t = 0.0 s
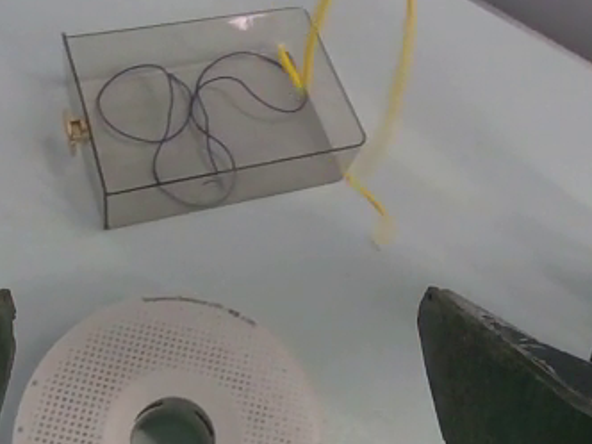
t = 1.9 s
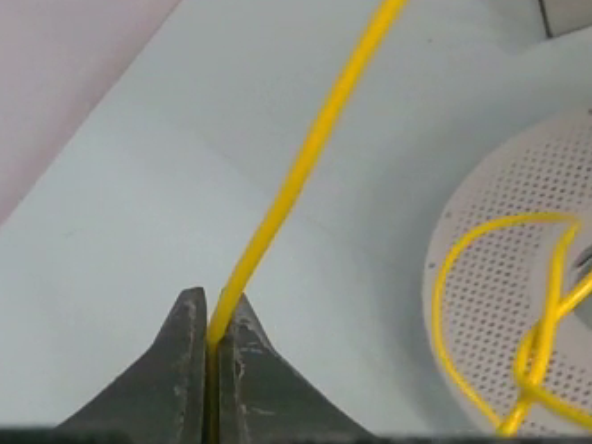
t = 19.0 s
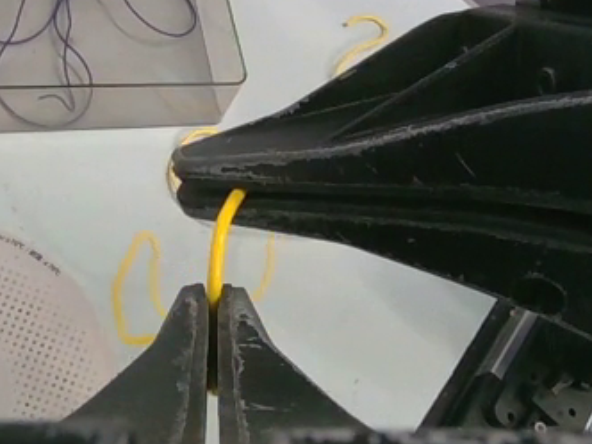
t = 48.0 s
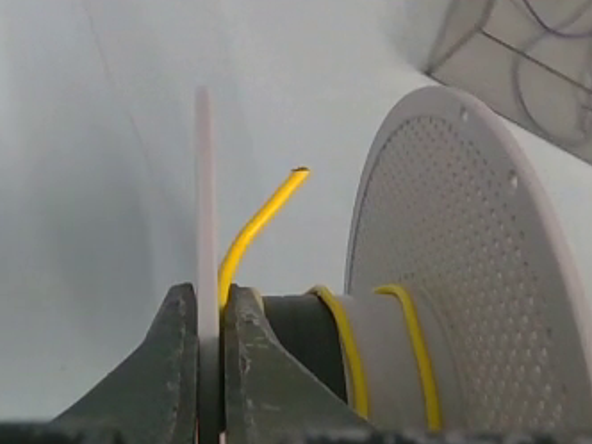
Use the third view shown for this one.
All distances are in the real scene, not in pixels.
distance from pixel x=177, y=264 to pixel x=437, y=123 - 378 mm
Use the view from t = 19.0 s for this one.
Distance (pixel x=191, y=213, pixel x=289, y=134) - 28 mm
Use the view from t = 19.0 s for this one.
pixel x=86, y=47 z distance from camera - 523 mm
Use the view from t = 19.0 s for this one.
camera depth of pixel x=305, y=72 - 598 mm
